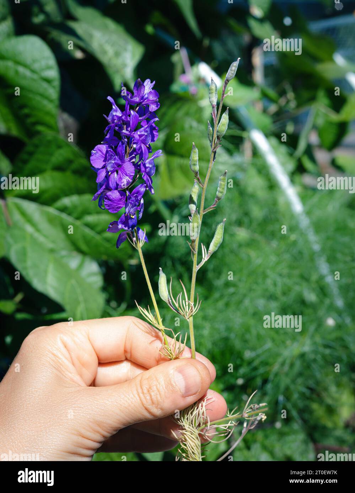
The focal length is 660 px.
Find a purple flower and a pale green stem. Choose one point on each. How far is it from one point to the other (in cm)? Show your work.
Purple flower: at (127, 159), depth ~ 32.8 cm
Pale green stem: at (200, 218), depth ~ 33.6 cm
Offset in the image plane ~ 4.7 cm
Depth offset = 33.6 - 32.8 = 0.8 cm
Straight-line distance = sqrt(offset in the image plane**2 + depth offset**2) = sqrt(4.7**2 + 0.8**2) = 4.8 cm
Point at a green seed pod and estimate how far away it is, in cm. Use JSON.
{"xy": [193, 197], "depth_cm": 33.9}
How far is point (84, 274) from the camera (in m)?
0.492
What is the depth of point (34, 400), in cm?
36.0
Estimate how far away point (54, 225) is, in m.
0.488
